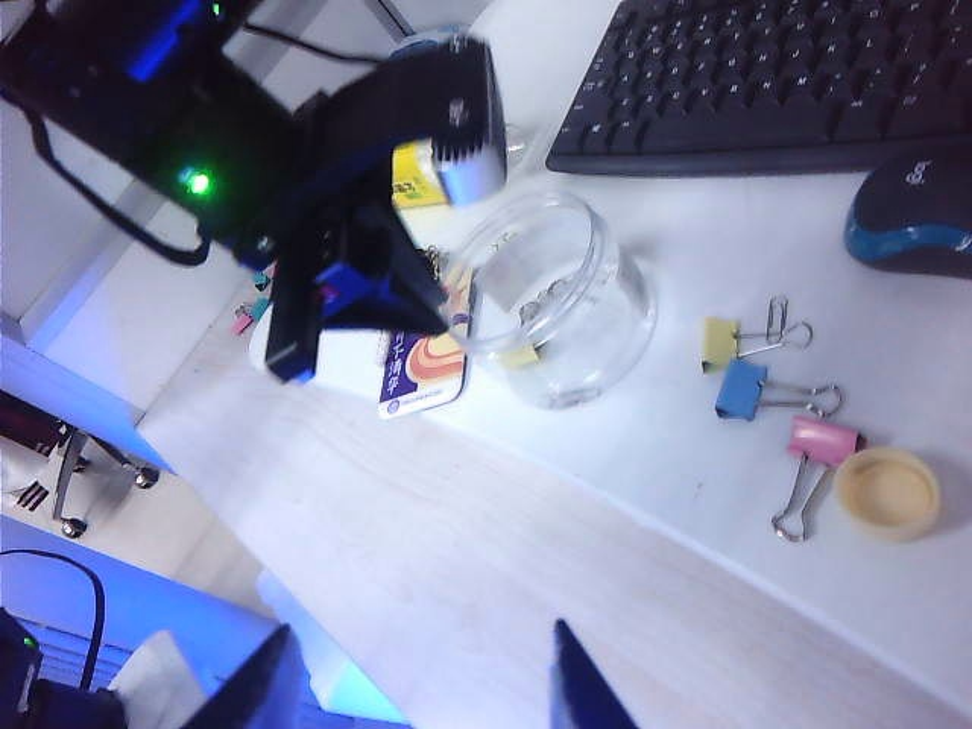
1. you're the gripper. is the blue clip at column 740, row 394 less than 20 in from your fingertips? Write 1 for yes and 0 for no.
1
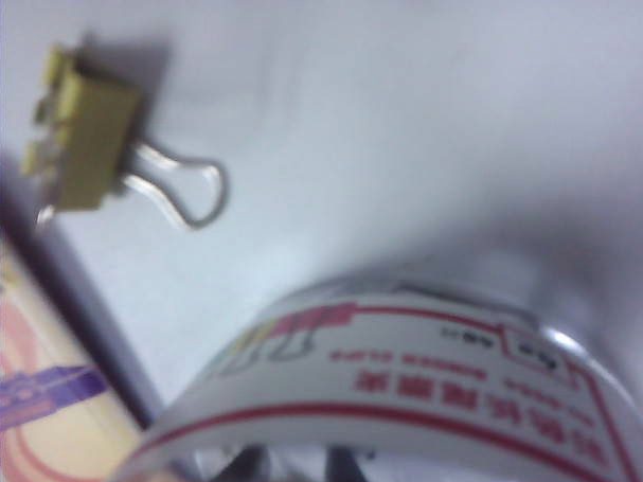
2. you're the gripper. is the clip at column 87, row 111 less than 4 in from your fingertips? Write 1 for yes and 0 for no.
1
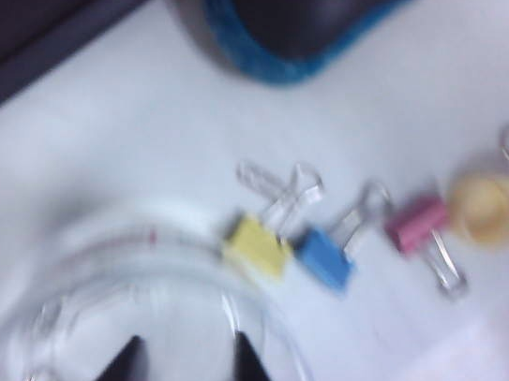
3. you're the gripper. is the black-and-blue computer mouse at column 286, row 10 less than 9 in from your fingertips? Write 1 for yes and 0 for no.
1
